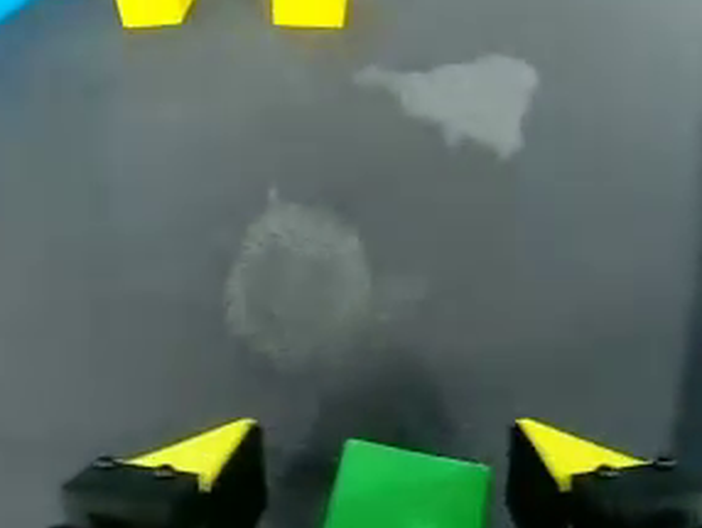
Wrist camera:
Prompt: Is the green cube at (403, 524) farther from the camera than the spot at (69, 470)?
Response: No

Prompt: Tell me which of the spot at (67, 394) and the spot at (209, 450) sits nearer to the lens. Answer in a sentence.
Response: Measured from the camera, the closer of the spot at (67, 394) and the spot at (209, 450) is the spot at (209, 450).

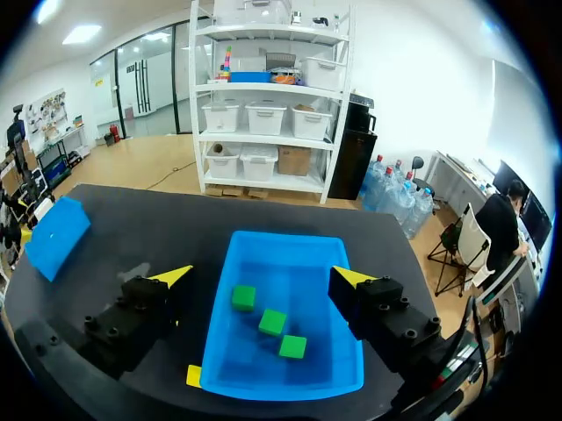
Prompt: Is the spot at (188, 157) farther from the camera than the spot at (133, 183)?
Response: Yes

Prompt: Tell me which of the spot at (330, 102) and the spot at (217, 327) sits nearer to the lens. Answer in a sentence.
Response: Measured from the camera, the closer of the spot at (330, 102) and the spot at (217, 327) is the spot at (217, 327).

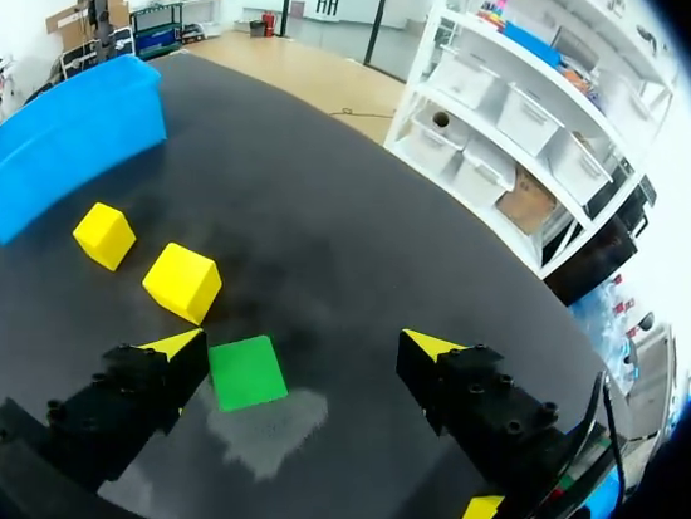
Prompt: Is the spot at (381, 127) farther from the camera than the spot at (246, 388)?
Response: Yes

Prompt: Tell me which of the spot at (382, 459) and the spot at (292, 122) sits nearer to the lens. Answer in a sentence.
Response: Measured from the camera, the closer of the spot at (382, 459) and the spot at (292, 122) is the spot at (382, 459).

